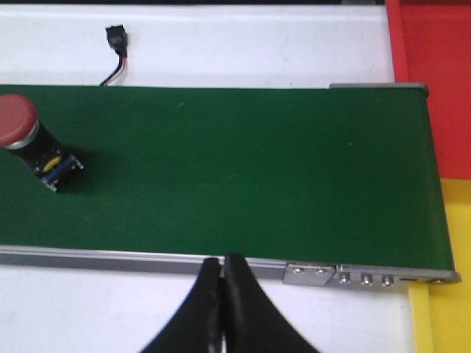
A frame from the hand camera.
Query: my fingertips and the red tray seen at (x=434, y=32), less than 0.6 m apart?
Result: yes
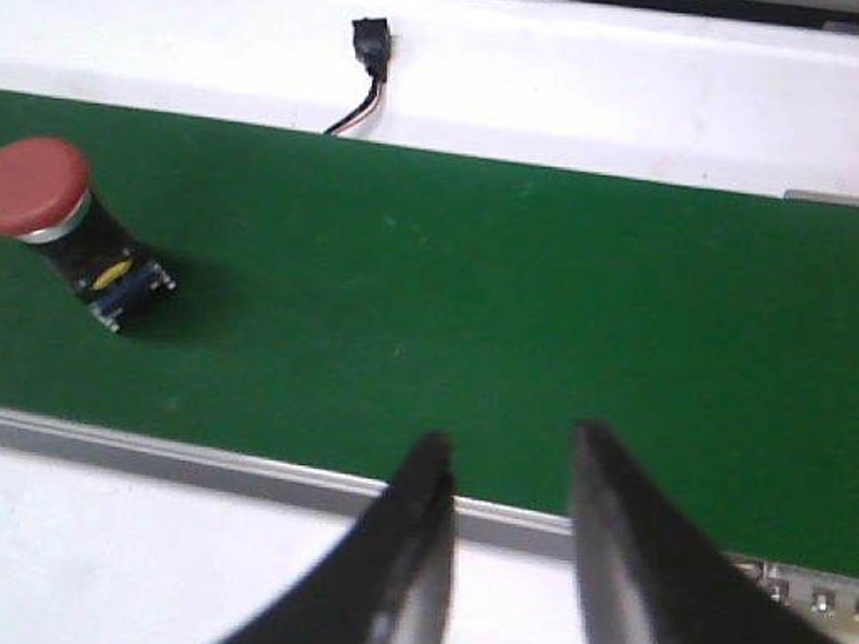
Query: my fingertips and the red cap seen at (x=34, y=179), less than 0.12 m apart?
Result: no
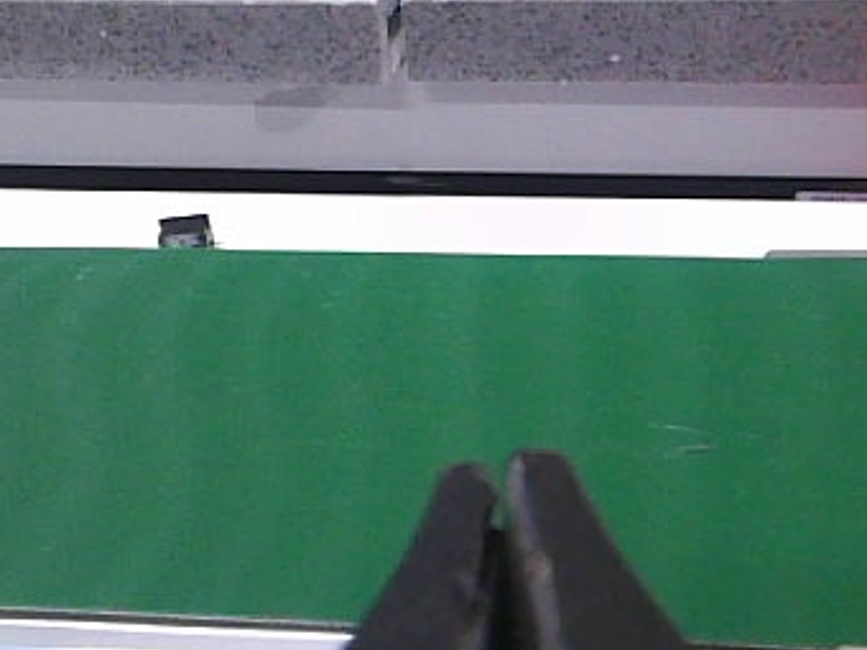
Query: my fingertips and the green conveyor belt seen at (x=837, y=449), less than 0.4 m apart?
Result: yes
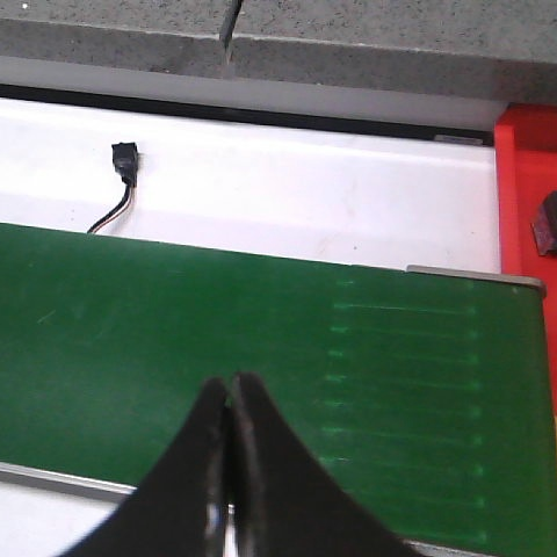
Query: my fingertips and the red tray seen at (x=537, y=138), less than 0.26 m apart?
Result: no
